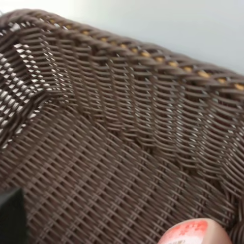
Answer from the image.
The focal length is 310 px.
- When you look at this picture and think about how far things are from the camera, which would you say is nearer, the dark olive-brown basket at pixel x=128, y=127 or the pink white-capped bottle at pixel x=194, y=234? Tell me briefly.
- That's the pink white-capped bottle.
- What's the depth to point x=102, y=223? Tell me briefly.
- Estimated at 10.2in.
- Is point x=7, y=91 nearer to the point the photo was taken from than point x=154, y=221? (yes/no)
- No.
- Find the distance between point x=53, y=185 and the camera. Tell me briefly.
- Depth: 11.2in.
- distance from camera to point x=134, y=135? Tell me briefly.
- It's 11.1in away.
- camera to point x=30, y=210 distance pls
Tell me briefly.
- I'd say 10.9in.
